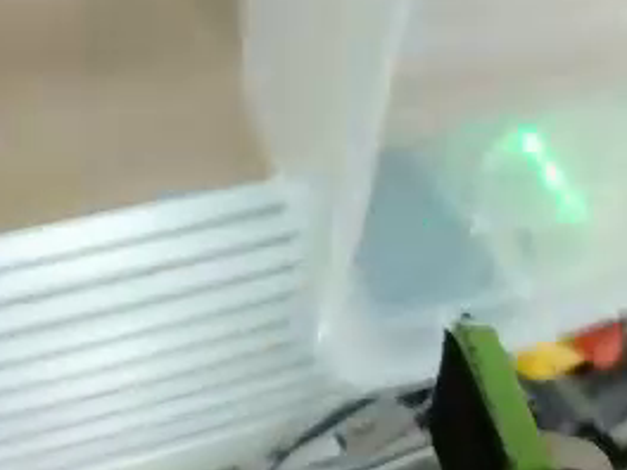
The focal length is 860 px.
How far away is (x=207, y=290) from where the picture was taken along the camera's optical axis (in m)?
0.570

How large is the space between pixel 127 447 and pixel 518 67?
18.54 inches

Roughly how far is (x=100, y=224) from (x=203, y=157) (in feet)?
0.714

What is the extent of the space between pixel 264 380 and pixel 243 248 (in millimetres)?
163

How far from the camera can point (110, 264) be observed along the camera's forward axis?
1.688 feet

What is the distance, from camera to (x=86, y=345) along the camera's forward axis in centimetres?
55.9

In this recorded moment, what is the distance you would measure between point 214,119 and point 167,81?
0.025 metres

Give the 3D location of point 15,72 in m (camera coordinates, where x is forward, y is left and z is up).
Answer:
(0.231, 0.084, 0.046)

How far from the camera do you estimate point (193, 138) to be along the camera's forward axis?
27.9 cm

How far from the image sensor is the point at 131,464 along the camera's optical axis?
69.0 centimetres

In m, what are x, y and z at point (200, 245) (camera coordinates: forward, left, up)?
(0.535, 0.070, -0.007)

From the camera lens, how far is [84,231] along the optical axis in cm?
48.4

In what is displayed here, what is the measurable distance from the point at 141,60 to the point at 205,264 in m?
0.312

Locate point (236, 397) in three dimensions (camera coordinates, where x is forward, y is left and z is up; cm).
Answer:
(67.8, 5.9, -13.0)

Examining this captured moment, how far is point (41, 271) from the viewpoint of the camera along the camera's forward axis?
19.43 inches

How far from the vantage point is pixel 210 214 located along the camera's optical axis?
51.9 cm

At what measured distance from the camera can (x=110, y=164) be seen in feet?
0.888

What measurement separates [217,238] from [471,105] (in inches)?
9.63
